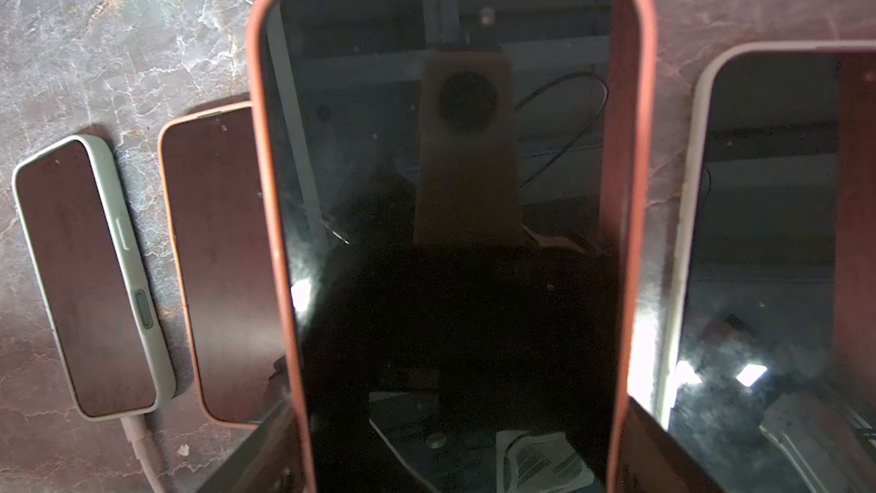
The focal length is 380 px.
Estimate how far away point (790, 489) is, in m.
0.136
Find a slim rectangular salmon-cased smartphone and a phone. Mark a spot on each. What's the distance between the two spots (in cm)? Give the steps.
Slim rectangular salmon-cased smartphone: pixel (206, 143), depth: about 19.1 cm
Phone: pixel (70, 202), depth: about 22.1 cm
Difference across the image: about 10.2 cm
Depth difference = 22.1 - 19.1 = 3.0 cm
Distance = sqrt(difference across the image^2 + depth difference^2) = sqrt(10.2^2 + 3.0^2) = 10.6 cm
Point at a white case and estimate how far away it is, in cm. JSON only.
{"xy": [135, 280], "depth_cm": 21.8}
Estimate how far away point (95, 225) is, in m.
0.218
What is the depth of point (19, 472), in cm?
27.1
